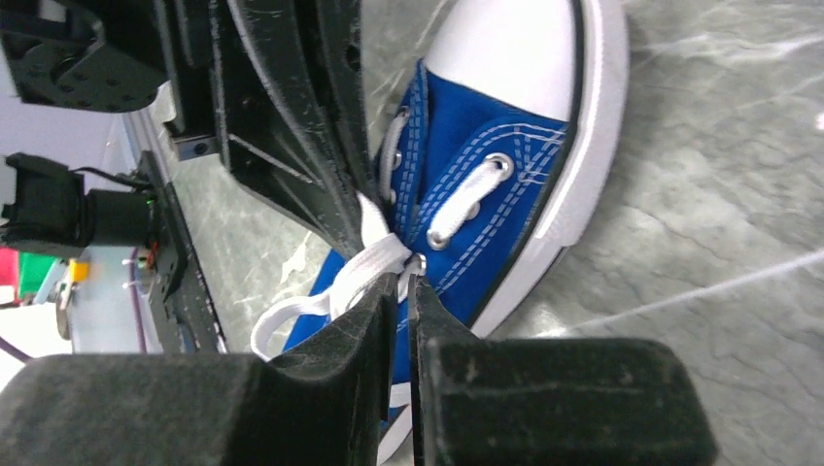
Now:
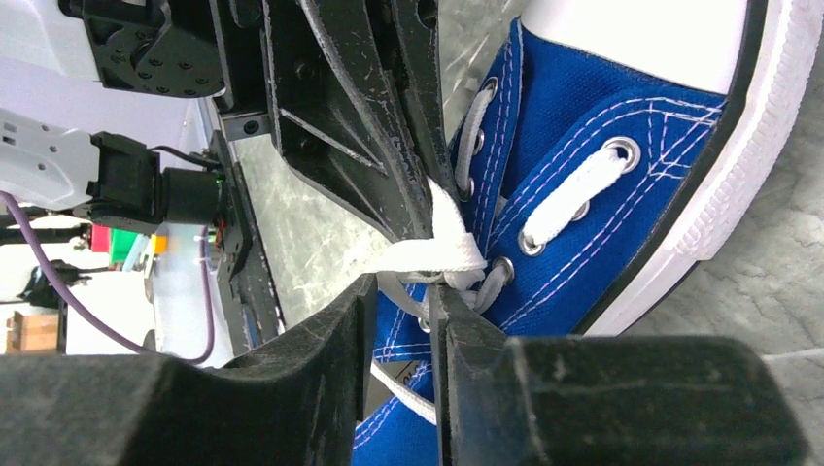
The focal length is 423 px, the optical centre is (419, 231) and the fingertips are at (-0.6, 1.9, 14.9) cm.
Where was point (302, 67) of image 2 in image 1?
[248, 100]
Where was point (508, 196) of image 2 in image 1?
[419, 203]
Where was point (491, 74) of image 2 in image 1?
[403, 103]
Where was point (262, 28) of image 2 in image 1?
[212, 68]
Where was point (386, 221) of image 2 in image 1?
[324, 227]
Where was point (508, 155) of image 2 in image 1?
[420, 169]
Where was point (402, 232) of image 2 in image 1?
[338, 236]
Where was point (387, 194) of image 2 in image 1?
[324, 205]
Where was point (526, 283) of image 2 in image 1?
[435, 272]
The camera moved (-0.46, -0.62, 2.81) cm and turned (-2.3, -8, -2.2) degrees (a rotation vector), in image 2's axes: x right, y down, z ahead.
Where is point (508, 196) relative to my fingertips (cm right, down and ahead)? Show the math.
Same point in image 1: (419, 203)
Lens distortion: small
Corrected for the turn = (419, 203) rotated by (2.3, 8, 2.2) degrees = (480, 187)
Disparity in x = 480 − 508 = -28 px
Pixels from centre = 480 − 419 = 61 px
Depth = (focal length × move right − pixels from centre × move ahead) ÷ disparity = (423 × (-0.46) − 61 × 2.81) ÷ (-28) = (-194.58 − 171.41) ÷ (-28) = -365.99 ÷ (-28) = 13.1 cm
Right of the camera = (x − centre x) × depth ÷ focal length = (508 − 419) × 13.1 ÷ 423 = 2.8 cm
Down from the camera = (y − centre y) × depth ÷ focal length = (196 − 231) × 13.1 ÷ 423 = -1.1 cm
From the fingertips = (right, down, depth) − fingertips = (2.8, -1.1, 13.1) − (-0.6, 1.9, 14.9) = (3.4, -3.0, -1.8) cm
Between the fingers? no
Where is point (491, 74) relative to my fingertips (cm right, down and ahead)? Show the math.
Same point in image 1: (403, 103)
Lens distortion: small
Corrected for the turn = (403, 103) rotated by (2.3, 8, 2.2) degrees = (468, 84)
Disparity in x = 468 − 491 = -23 px
Pixels from centre = 468 − 419 = 49 px
Depth = (focal length × move right − pixels from centre × move ahead) ÷ disparity = (423 × (-0.46) − 49 × 2.81) ÷ (-23) = (-194.58 − 137.69) ÷ (-23) = -332.27 ÷ (-23) = 14.4 cm
Right of the camera = (x − centre x) × depth ÷ focal length = (491 − 419) × 14.4 ÷ 423 = 2.5 cm
Down from the camera = (y − centre y) × depth ÷ focal length = (74 − 231) × 14.4 ÷ 423 = -5.3 cm
From the fingertips = (right, down, depth) − fingertips = (2.5, -5.3, 14.4) − (-0.6, 1.9, 14.9) = (3.1, -7.2, -0.5) cm
Between the fingers? no
